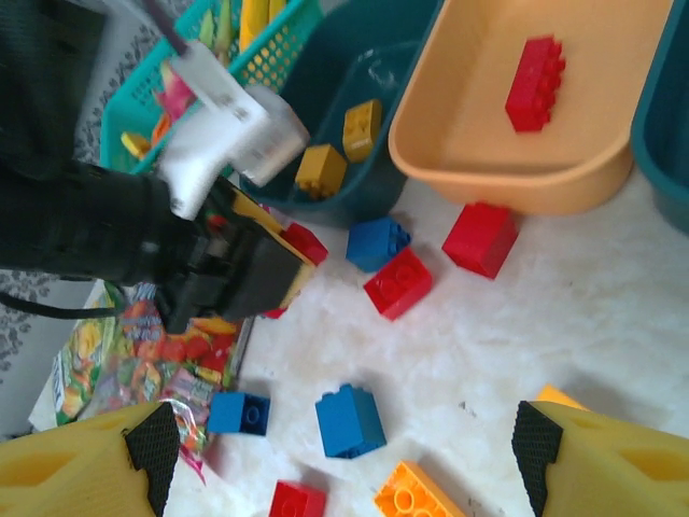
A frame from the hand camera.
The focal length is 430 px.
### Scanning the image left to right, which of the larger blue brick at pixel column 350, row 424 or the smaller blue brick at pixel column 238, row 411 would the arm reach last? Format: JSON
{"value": "the larger blue brick"}

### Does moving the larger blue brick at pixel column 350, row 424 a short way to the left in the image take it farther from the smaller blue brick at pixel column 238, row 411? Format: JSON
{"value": "no"}

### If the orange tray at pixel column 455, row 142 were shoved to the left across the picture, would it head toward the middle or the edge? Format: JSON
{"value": "the middle"}

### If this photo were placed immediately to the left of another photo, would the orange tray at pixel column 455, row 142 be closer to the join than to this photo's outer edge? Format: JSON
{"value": "yes"}

